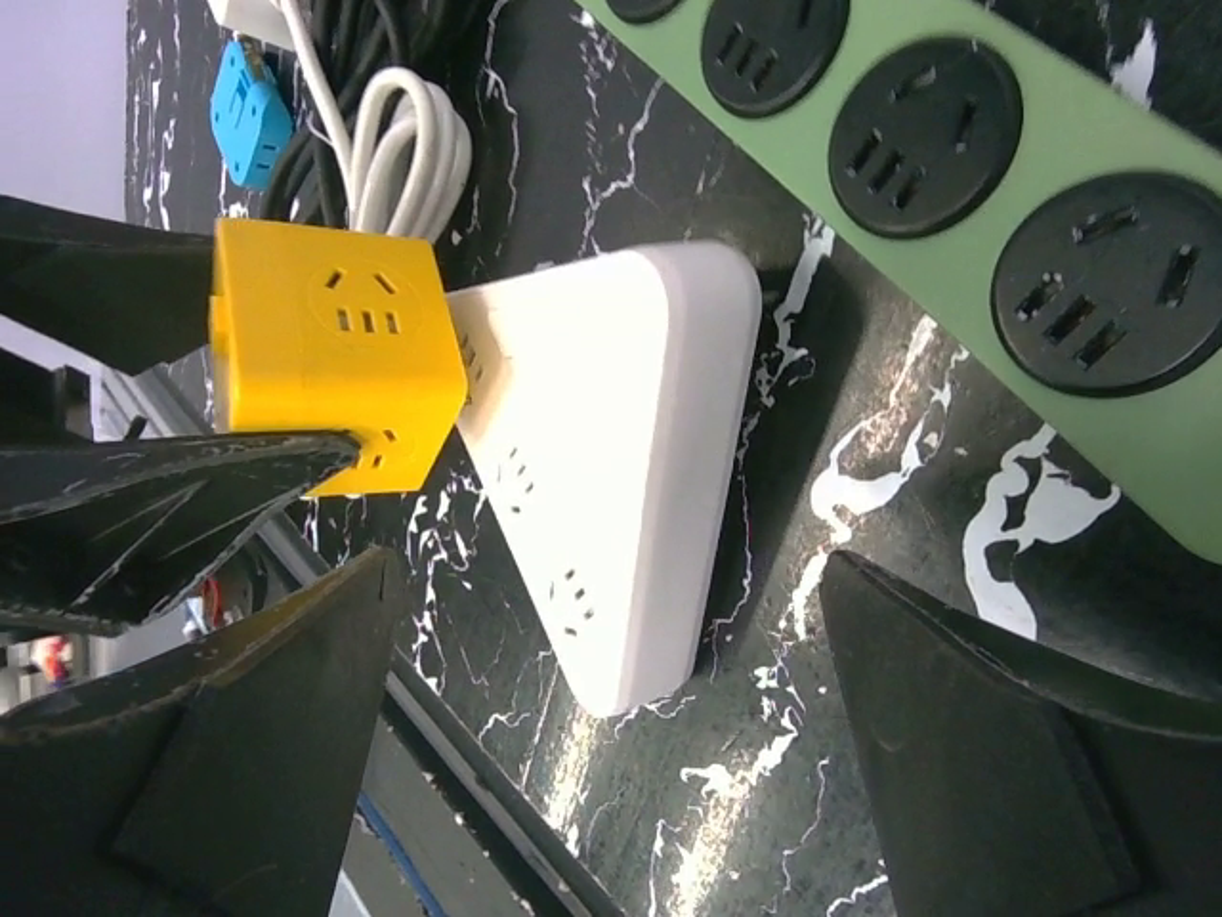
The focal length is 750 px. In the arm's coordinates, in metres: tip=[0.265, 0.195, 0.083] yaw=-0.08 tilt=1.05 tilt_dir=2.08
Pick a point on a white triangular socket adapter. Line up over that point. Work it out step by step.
White triangular socket adapter: at (608, 362)
Spot straight below the gripper: (800, 523)
Gap right in the image ≈ -0.021 m
Gap up in the image ≈ 0.042 m
Image right, in the arm's axes = (cos(yaw), sin(yaw)) = (cos(-0.08), sin(-0.08)) = (0.997, -0.080)
Image up, in the arm's axes = (-sin(yaw), cos(yaw)) = (0.080, 0.997)
Move = gap right * image right + gap up * image up = -0.021 * (0.997, -0.080) + 0.042 * (0.080, 0.997) = (-0.018, 0.044) m
Target = tip + move = (0.265, 0.195) + (-0.018, 0.044) = (0.247, 0.239) m
Length of the move = sqrt((-0.018)^2 + 0.044^2) = 0.048 m
Lined up before the move (within 0.02 m)? 0.048 >= 0.02, so no
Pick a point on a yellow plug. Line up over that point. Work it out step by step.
Yellow plug: at (329, 329)
Spot straight below the gripper: (800, 523)
Gap right in the image ≈ -0.086 m
Gap up in the image ≈ 0.053 m
Image right, in the arm's axes = (cos(yaw), sin(yaw)) = (cos(-0.08), sin(-0.08)) = (0.997, -0.080)
Image up, in the arm's axes = (-sin(yaw), cos(yaw)) = (0.080, 0.997)
Move = gap right * image right + gap up * image up = -0.086 * (0.997, -0.080) + 0.053 * (0.080, 0.997) = (-0.082, 0.060) m
Target = tip + move = (0.265, 0.195) + (-0.082, 0.060) = (0.183, 0.255) m
Length of the move = sqrt((-0.082)^2 + 0.060^2) = 0.102 m
Lined up before the move (within 0.02 m)? 0.102 >= 0.02, so no
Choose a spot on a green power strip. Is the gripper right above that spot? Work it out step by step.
Green power strip: at (1156, 440)
Spot straight below the gripper: (800, 523)
Gap right in the image ≈ 0.083 m
Gap up in the image ≈ 0.025 m
Image right, in the arm's axes = (cos(yaw), sin(yaw)) = (cos(-0.08), sin(-0.08)) = (0.997, -0.080)
Image up, in the arm's axes = (-sin(yaw), cos(yaw)) = (0.080, 0.997)
Move = gap right * image right + gap up * image up = 0.083 * (0.997, -0.080) + 0.025 * (0.080, 0.997) = (0.085, 0.018) m
Target = tip + move = (0.265, 0.195) + (0.085, 0.018) = (0.350, 0.213) m
Length of the move = sqrt(0.085^2 + 0.018^2) = 0.087 m
Lined up (within 0.02 m)? 0.087 >= 0.02, so no
